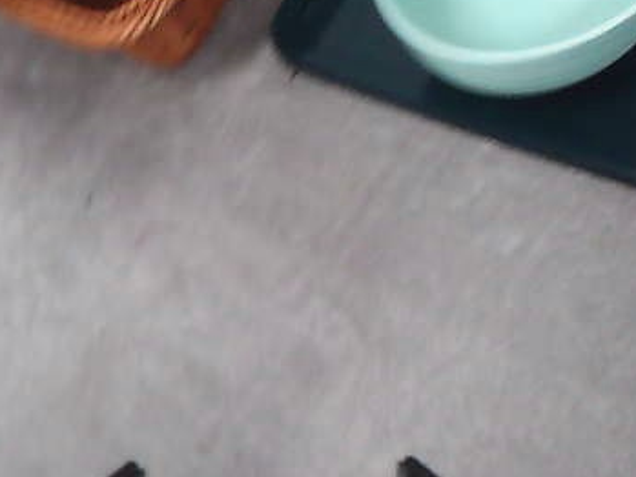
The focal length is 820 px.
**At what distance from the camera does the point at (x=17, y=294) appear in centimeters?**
about 41.1 cm

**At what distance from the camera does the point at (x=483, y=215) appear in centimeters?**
about 34.7 cm

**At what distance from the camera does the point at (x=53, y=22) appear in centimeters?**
about 39.4 cm

